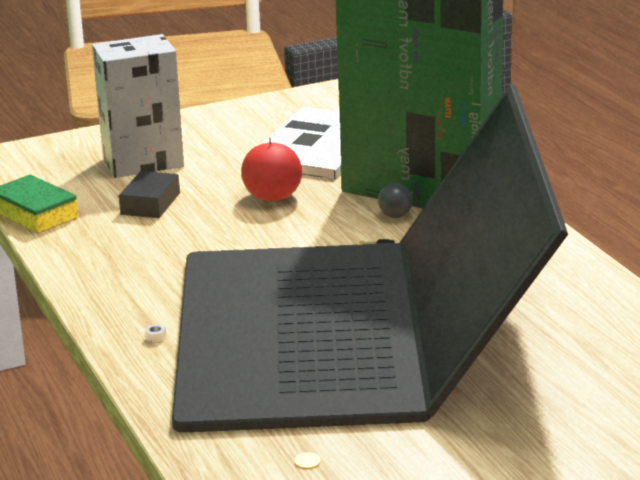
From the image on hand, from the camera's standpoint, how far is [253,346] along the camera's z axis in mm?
1720

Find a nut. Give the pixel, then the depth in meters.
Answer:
(155, 333), 1.754 meters

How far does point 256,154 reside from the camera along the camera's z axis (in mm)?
2022

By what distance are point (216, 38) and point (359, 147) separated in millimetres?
1753

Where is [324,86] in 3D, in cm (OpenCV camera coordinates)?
(0.6, -21.0, 237.9)

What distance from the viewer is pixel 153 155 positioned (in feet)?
6.987

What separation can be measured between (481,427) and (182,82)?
201.4 cm

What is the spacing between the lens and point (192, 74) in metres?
3.542

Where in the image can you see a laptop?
(370, 302)

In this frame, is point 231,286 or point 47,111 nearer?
point 231,286

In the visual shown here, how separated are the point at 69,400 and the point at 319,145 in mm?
1303

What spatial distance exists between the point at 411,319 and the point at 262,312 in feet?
0.503

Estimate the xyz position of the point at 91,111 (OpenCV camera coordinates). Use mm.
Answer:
(-443, -249, 3379)

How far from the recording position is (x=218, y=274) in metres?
1.861

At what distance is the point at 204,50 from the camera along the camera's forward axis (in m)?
3.667

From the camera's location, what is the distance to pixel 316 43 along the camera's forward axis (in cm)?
399.3

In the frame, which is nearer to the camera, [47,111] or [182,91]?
[182,91]

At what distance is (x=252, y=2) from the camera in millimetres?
3724

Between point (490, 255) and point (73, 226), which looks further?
point (73, 226)
